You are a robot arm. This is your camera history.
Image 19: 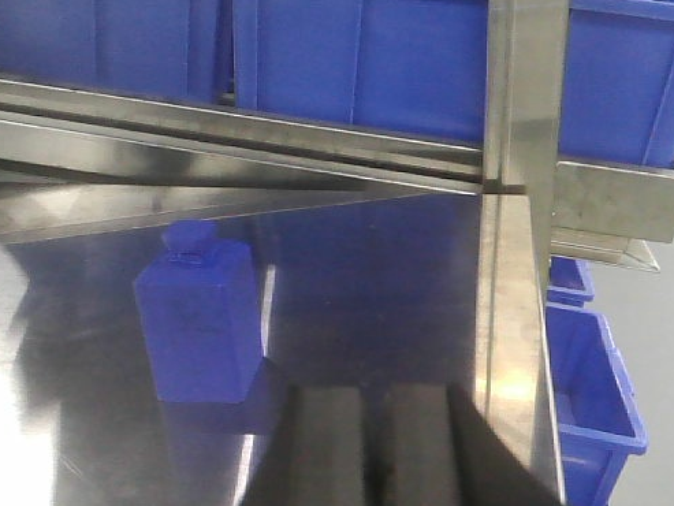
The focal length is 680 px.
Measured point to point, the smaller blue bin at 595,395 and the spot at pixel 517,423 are 86.8 cm apart.
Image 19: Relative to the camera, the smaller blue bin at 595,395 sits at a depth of 109.9 cm.
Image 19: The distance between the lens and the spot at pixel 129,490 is 28.9 cm.
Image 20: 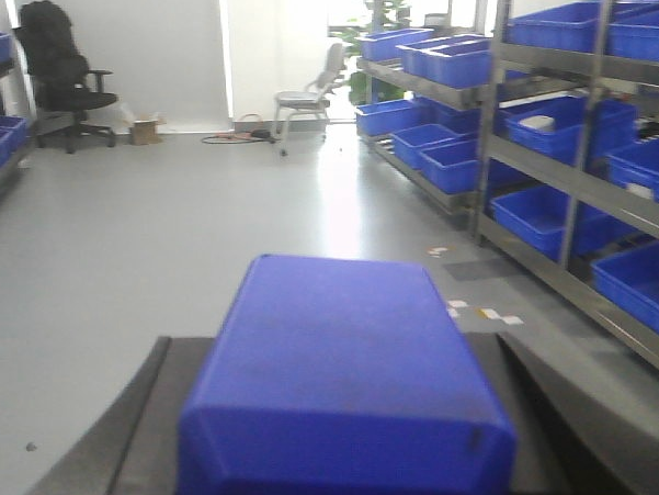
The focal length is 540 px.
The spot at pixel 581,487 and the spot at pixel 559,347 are 196.1 cm apart.
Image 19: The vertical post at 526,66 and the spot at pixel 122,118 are 39.3 cm apart.
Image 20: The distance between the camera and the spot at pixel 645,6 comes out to 165.5 cm.
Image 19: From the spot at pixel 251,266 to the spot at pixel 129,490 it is 11.6 cm.
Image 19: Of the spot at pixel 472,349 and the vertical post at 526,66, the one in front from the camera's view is the spot at pixel 472,349.
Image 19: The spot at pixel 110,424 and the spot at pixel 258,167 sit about 35.1 cm from each other.
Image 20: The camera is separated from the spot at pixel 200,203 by 322.3 cm.
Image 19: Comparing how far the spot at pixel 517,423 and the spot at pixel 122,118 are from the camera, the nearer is the spot at pixel 517,423.
